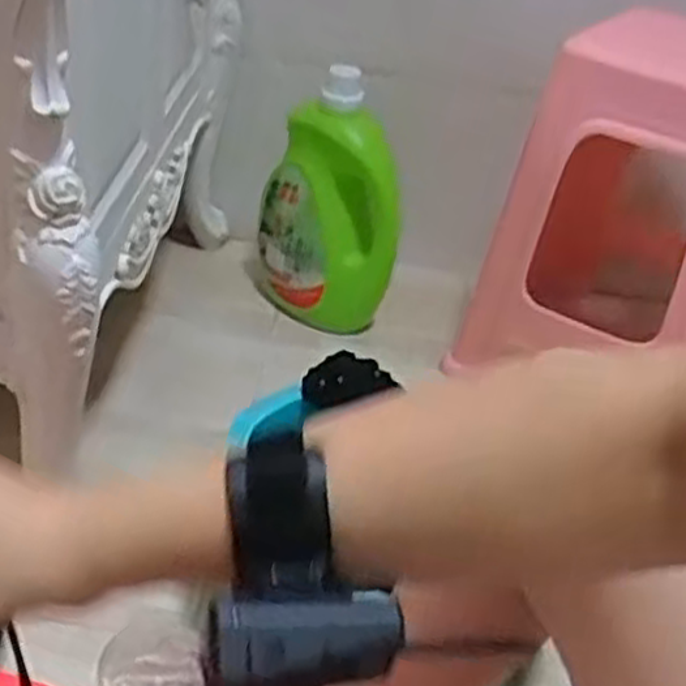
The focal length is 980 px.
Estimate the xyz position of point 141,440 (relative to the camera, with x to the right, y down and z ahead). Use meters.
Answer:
(-0.244, 0.118, 1.174)

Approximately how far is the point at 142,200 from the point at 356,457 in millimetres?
859

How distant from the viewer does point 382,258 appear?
149.2cm

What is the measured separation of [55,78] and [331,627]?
534 mm

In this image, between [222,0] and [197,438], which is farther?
[222,0]

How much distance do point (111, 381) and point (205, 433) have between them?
0.465 feet

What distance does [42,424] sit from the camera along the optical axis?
93.1cm

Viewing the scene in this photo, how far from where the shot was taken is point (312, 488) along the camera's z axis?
0.350m

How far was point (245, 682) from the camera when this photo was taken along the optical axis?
1.088ft

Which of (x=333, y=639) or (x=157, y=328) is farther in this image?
(x=157, y=328)

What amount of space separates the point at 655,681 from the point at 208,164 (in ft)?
3.893

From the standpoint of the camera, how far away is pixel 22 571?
1.132ft

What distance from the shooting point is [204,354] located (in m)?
1.406

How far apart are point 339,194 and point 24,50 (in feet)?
2.405

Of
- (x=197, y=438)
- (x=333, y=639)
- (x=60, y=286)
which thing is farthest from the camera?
(x=197, y=438)

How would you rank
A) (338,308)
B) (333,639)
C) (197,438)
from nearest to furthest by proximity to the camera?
(333,639), (197,438), (338,308)

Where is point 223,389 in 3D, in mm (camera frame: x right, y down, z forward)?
(-164, 64, 1334)

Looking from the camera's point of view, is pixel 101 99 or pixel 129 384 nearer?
pixel 101 99

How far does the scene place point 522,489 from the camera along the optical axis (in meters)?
0.358

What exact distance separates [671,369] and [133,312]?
113.9 cm

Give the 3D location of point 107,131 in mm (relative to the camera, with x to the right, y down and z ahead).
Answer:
(-258, -232, 1062)

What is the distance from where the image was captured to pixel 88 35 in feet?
3.128

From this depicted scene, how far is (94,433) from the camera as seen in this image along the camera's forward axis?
1.143m
